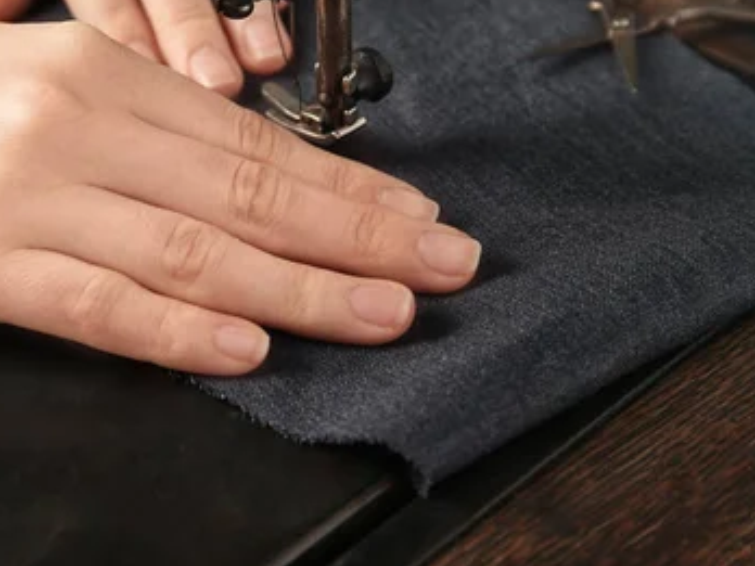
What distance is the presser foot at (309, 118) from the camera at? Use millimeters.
It's 561 mm away.
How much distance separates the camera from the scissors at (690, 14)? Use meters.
0.606 m, roughly.
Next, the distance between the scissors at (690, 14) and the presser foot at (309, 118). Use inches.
About 4.4 in apart.
